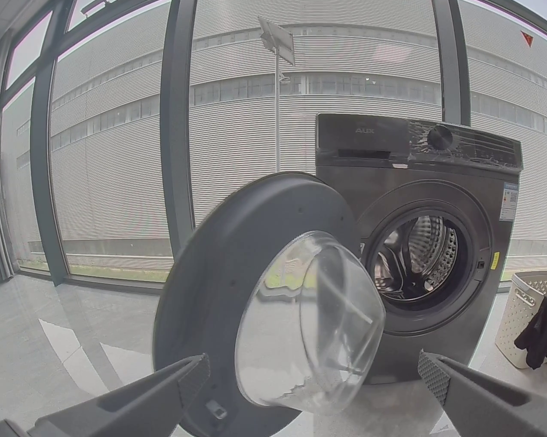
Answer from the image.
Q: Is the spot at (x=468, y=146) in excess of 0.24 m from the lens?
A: yes
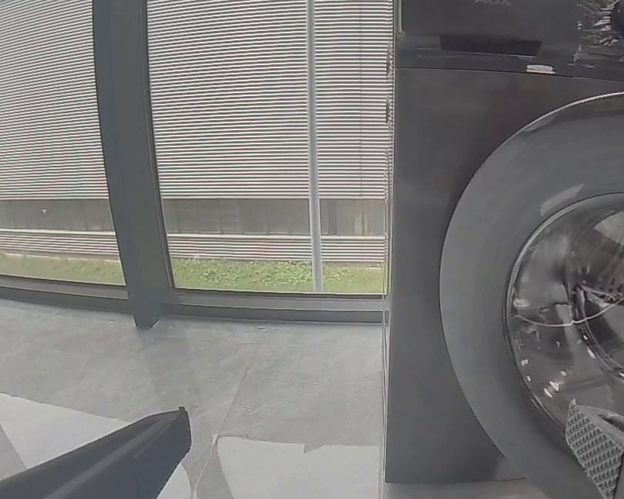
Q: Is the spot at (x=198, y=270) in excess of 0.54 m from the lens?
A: yes
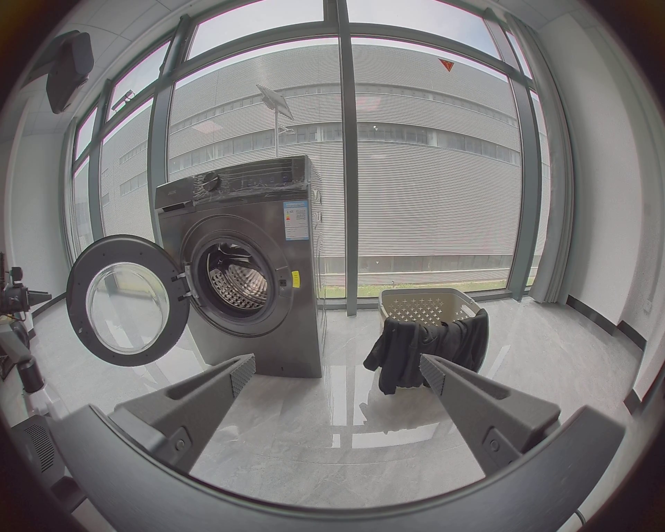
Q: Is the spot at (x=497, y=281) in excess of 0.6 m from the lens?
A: yes
